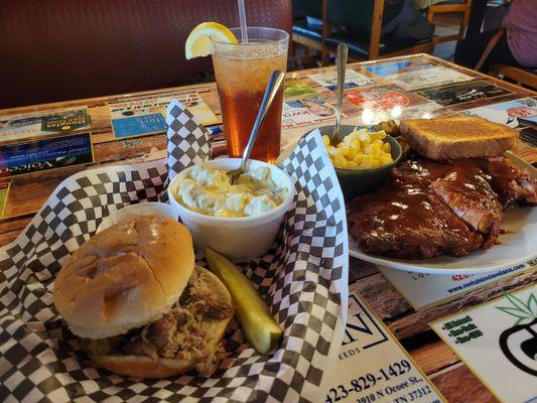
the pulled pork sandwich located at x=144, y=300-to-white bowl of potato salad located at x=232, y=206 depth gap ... 3.1 inches.
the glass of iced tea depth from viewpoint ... 23.0 inches.
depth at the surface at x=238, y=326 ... 17.1 inches.
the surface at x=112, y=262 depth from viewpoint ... 16.3 inches.
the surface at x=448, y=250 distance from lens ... 18.2 inches.
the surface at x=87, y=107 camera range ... 30.8 inches.
